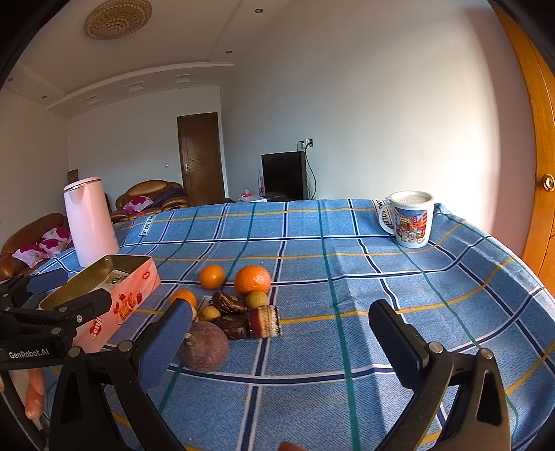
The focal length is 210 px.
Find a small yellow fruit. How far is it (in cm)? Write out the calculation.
Location: (255, 299)
Opposite edges: (245, 302), (267, 296)
Size in pixels = sqrt((267 - 245)^2 + (302 - 296)^2) = 23 px
Actual size ≈ 2.7 cm
Depth = focal length * actual size / size in pixels = 210 * 2.7 / 23 = 24.7 cm
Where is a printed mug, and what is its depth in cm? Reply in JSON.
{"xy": [413, 207], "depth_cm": 32.7}
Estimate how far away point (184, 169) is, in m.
3.93
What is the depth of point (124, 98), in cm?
266.9
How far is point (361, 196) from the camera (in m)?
1.39
